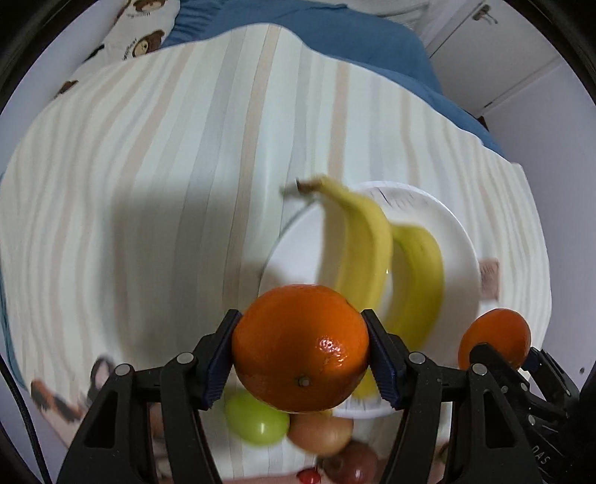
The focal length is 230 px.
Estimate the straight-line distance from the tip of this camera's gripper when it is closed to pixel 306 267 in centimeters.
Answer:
4.2

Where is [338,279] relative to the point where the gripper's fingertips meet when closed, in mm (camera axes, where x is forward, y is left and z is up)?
(24, -26, 17)

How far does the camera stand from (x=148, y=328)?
12.6 centimetres

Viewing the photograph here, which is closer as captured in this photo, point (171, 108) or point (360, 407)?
point (171, 108)

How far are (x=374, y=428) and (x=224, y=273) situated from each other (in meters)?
0.209

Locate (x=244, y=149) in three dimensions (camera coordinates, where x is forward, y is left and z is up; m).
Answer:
(0.145, 0.039, 0.072)

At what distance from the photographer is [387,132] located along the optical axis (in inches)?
7.22

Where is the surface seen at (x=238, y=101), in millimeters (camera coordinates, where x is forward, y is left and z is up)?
(137, 46, 110)

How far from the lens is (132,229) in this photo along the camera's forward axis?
124mm

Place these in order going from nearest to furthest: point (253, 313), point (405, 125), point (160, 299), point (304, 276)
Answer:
point (253, 313) < point (160, 299) < point (304, 276) < point (405, 125)

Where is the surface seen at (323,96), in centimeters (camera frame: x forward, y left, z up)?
(16.5, -2.0, 13.5)

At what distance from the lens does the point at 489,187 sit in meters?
0.212

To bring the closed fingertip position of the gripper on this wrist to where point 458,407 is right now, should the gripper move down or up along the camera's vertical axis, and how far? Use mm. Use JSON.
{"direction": "down", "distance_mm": 21}

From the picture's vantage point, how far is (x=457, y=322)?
0.172 meters

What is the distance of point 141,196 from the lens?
0.413ft

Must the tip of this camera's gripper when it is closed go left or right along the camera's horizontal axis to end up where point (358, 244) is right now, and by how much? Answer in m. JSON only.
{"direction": "right", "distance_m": 0.036}

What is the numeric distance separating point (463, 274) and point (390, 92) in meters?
0.194

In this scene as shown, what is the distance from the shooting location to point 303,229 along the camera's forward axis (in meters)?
0.159

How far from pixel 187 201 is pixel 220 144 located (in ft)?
0.154

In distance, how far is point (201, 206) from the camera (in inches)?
5.54

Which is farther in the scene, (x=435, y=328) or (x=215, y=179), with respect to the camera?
(x=435, y=328)

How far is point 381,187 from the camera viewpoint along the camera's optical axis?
0.168 m

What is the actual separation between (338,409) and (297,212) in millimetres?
165

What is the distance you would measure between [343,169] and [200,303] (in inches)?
5.71

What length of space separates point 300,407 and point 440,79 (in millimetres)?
1914

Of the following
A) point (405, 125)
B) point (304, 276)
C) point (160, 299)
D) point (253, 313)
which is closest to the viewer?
point (253, 313)

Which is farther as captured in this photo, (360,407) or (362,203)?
(360,407)
